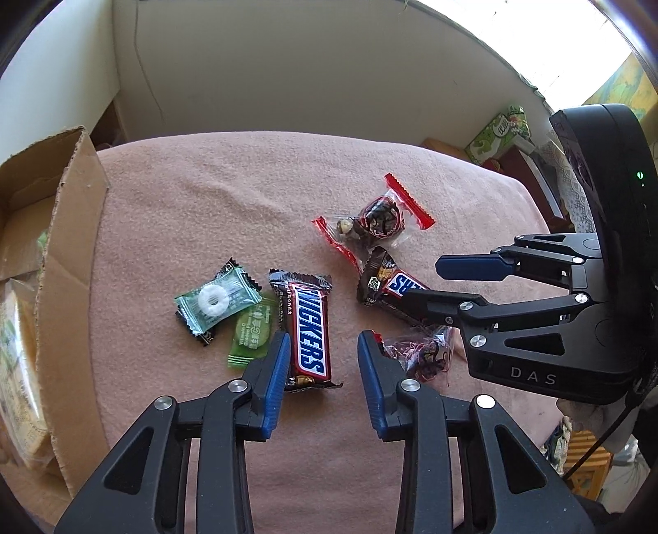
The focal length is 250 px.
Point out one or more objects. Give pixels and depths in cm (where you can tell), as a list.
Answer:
- green sachet [252, 331]: 13.9 cm
- white ring [216, 302]
- cardboard box [78, 230]

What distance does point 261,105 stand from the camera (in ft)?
1.719

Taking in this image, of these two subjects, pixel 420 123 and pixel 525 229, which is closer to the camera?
pixel 525 229

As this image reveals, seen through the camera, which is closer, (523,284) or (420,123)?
(523,284)

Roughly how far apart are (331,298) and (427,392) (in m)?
0.104

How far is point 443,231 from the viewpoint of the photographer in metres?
0.225

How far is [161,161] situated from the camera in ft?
0.536

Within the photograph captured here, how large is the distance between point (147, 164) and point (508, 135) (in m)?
0.995

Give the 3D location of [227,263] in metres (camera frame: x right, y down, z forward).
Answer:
(-0.061, -0.006, 0.150)

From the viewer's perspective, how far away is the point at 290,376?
4.94 inches

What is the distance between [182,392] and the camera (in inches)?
4.65

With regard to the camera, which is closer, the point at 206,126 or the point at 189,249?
the point at 189,249

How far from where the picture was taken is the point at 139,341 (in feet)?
0.392

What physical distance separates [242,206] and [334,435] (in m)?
0.166

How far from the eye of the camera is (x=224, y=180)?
17.5 centimetres

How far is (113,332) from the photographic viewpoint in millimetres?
115

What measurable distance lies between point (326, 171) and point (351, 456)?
220 millimetres

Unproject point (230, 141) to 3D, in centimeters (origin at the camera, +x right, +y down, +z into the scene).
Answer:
(-8.3, -11.7, 19.1)
